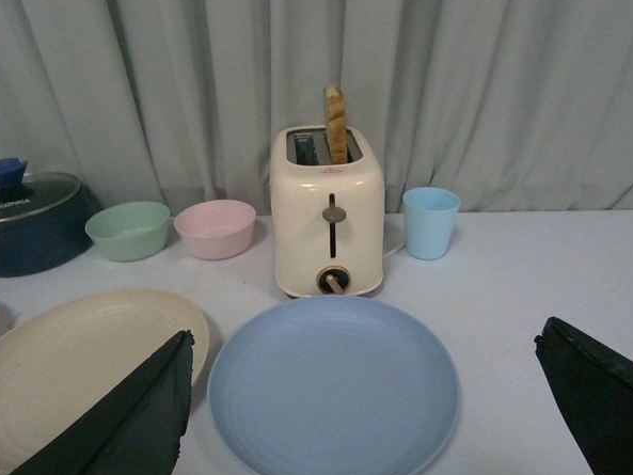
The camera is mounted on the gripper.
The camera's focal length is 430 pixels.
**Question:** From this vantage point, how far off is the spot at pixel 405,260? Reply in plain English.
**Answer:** Along the camera's viewing axis, the spot at pixel 405,260 is 59.3 cm out.

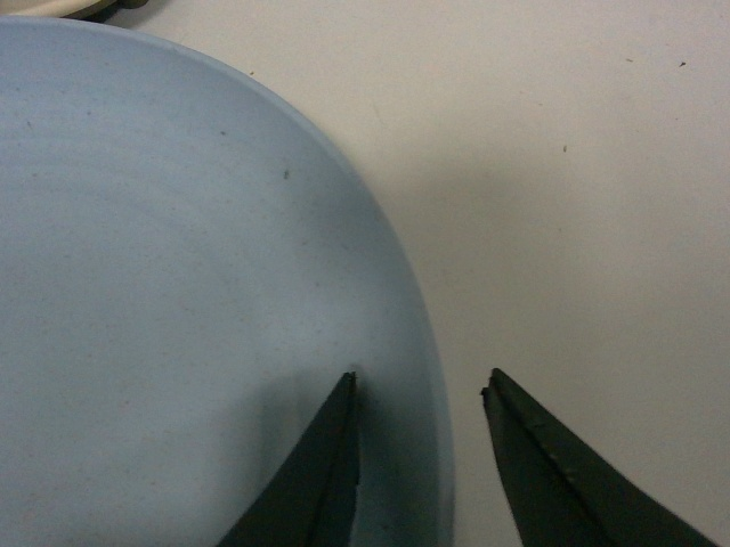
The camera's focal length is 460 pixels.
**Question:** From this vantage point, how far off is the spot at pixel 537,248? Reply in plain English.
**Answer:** Along the camera's viewing axis, the spot at pixel 537,248 is 13.2 cm out.

